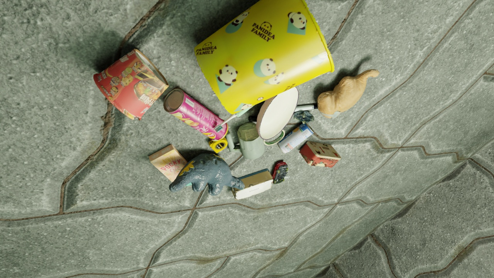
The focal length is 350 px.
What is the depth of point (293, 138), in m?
1.28
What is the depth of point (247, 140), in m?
1.14
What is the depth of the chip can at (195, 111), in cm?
99.6
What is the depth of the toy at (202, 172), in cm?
119.2
